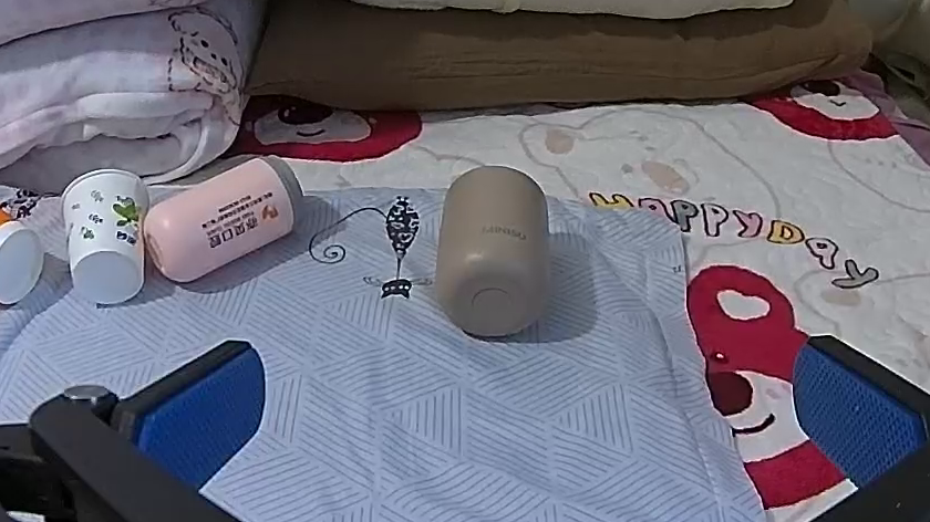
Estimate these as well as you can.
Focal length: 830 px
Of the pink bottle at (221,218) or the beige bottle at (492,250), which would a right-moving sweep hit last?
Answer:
the beige bottle
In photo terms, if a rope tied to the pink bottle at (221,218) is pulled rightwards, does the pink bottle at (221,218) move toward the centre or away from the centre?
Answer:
toward the centre
